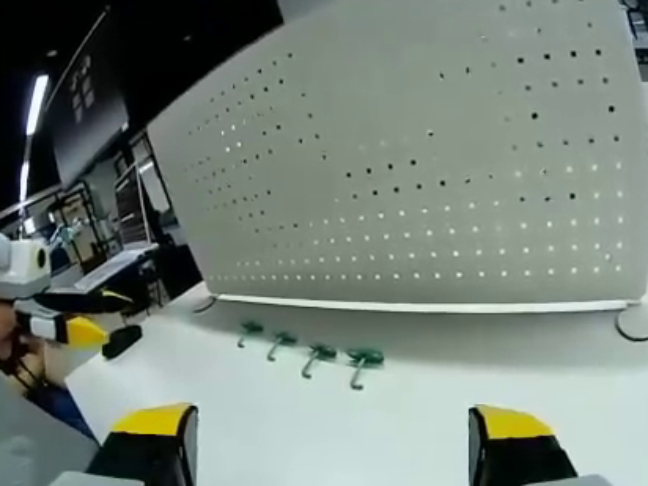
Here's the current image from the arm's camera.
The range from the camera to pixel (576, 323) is 26.1 cm.
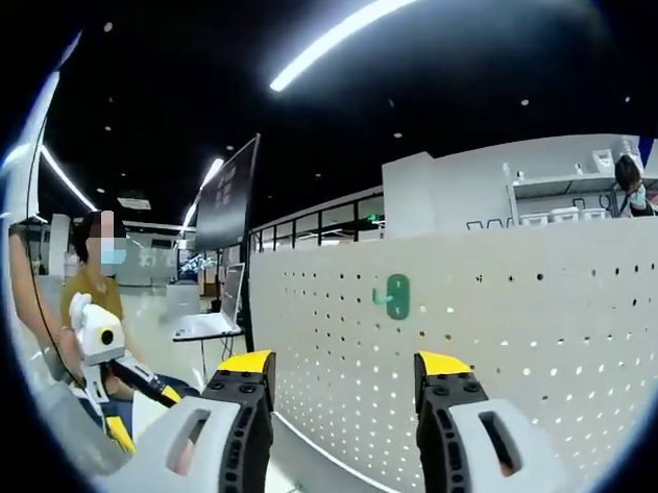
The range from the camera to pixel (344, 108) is 211.6 cm.
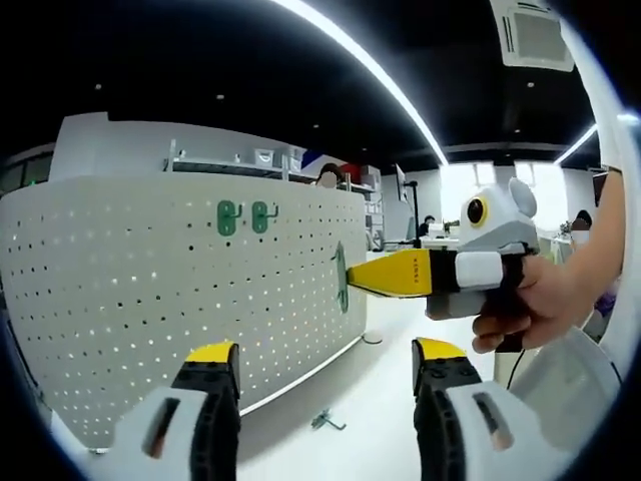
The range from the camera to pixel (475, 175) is 446.3 cm.
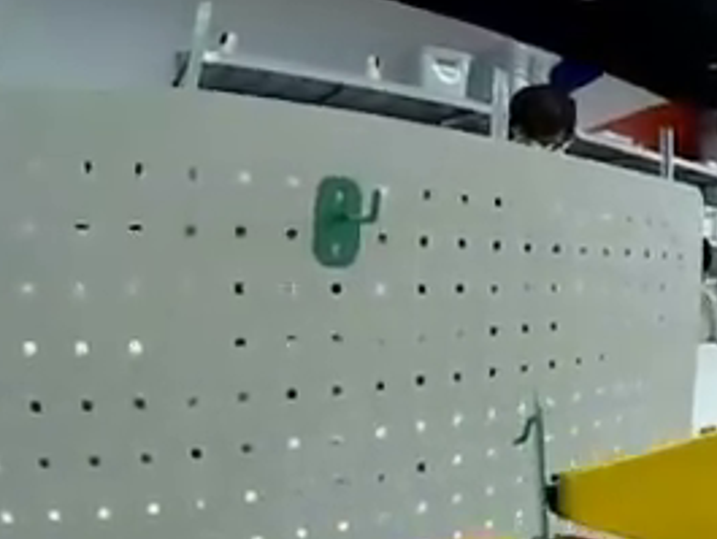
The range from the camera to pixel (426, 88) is 266.0 cm.
